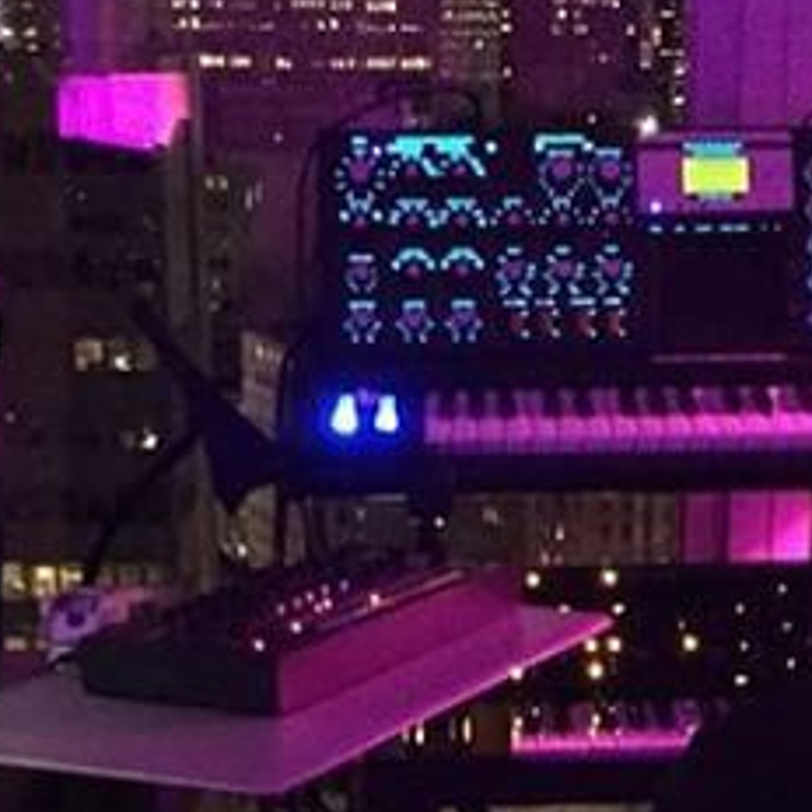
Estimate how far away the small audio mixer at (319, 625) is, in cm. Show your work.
Edges: (100, 697), (488, 569)
Real size ≈ 31.9 cm
Size in pixels = √((488 - 100)² + (697 - 569)²) = 409 px
Focal length ≈ 2320 px
Depth = focal length × real size / size in pixels = 2320 × 31.9 / 409 = 180.9 cm
